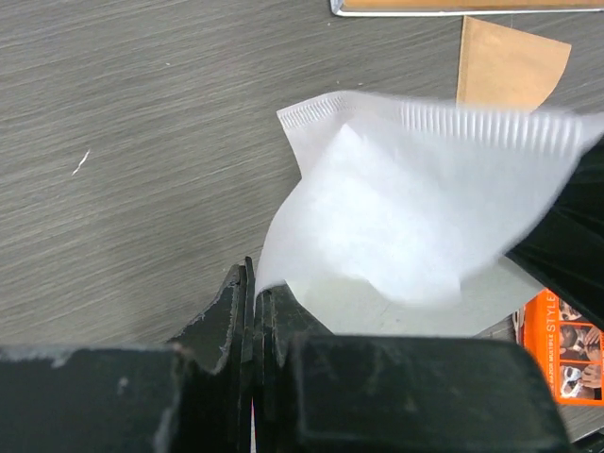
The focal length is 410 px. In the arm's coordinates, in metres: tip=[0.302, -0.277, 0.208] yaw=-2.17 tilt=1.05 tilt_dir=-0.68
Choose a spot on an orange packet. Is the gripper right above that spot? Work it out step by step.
Orange packet: at (591, 349)
Going straight down, the gripper lands at: (225, 289)
Error right in the picture ≈ 0.315 m
Error up in the picture ≈ -0.052 m
Picture right, in the arm's axes = (cos(yaw), sin(yaw)) = (cos(-2.17), sin(-2.17)) = (-0.564, -0.826)
Picture up, in the arm's axes = (-sin(yaw), cos(yaw)) = (0.826, -0.564)
Move = error right × picture right + error up × picture up = 0.315 × (-0.564, -0.826) + (-0.052) × (0.826, -0.564) = (-0.221, -0.231) m
New position = tip + move = (0.302, -0.277) + (-0.221, -0.231) = (0.081, -0.508) m
Length of the move = √((-0.221)² + (-0.231)²) = 0.320 m
Lined up (within 0.02 m)? 0.320 ≥ 0.02, so no
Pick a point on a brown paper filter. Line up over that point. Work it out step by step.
Brown paper filter: at (511, 61)
Going straight down, the gripper lands at: (225, 289)
Error right in the picture ≈ 0.279 m
Error up in the picture ≈ 0.224 m
Picture right, in the arm's axes = (cos(yaw), sin(yaw)) = (cos(-2.17), sin(-2.17)) = (-0.564, -0.826)
Picture up, in the arm's axes = (-sin(yaw), cos(yaw)) = (0.826, -0.564)
Move = error right × picture right + error up × picture up = 0.279 × (-0.564, -0.826) + 0.224 × (0.826, -0.564) = (0.028, -0.357) m
New position = tip + move = (0.302, -0.277) + (0.028, -0.357) = (0.330, -0.634) m
Length of the move = √(0.028² + (-0.357)²) = 0.358 m
Lined up before the move (within 0.02 m)? 0.358 ≥ 0.02, so no
